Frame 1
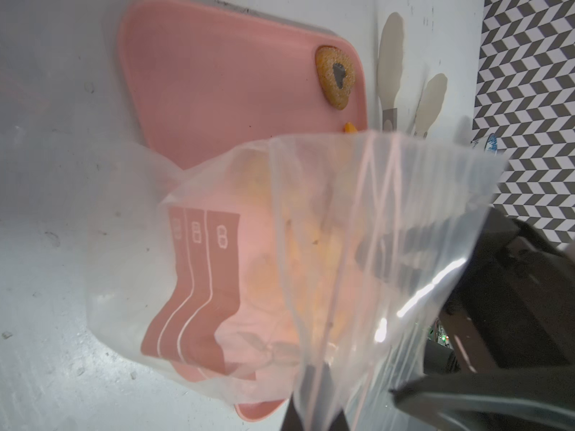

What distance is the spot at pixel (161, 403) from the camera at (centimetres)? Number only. 18
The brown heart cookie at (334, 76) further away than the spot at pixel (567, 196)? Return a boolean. False
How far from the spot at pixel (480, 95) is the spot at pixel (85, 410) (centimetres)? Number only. 88
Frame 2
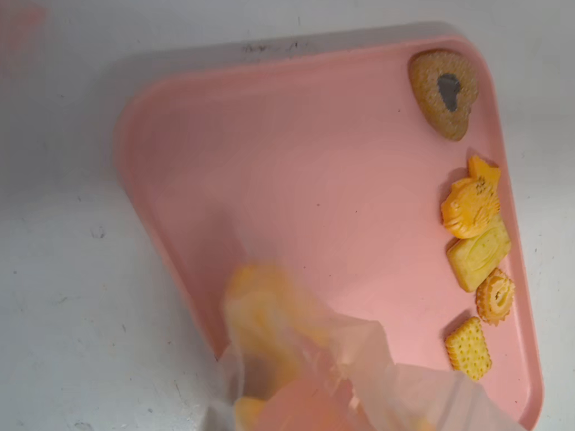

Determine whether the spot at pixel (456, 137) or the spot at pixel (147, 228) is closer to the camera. spot at pixel (147, 228)
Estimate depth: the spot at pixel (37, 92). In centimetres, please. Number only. 20
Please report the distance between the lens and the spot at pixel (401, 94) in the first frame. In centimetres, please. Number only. 37
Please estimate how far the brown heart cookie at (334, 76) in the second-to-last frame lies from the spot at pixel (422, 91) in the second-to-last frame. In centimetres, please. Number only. 25
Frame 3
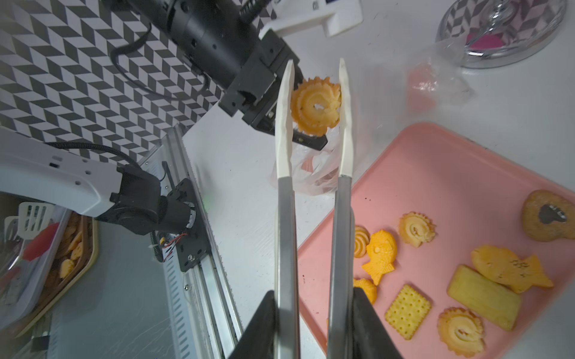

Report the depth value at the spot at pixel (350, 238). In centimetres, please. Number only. 8
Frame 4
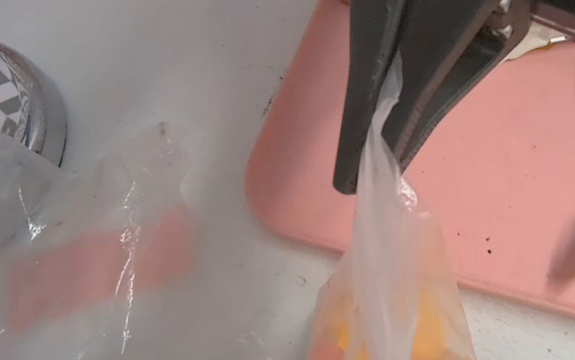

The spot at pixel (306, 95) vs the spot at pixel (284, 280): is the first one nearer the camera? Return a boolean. False
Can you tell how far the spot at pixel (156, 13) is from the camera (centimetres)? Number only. 34
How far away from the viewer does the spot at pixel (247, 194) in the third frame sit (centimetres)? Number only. 39
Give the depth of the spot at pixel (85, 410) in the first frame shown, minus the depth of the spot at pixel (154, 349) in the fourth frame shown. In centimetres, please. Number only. -10
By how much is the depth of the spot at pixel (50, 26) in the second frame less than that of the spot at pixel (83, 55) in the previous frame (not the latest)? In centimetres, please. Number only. 22
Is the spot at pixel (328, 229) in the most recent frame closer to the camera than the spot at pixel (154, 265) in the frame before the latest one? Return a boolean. True
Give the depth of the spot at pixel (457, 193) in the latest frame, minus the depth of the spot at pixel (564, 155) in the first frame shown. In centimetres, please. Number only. -27
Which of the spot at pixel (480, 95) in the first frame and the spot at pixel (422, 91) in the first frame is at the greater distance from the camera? spot at pixel (480, 95) in the first frame
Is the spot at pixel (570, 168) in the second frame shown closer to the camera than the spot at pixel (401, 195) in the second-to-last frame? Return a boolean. False
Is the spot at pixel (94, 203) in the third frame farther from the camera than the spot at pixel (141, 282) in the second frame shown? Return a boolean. True
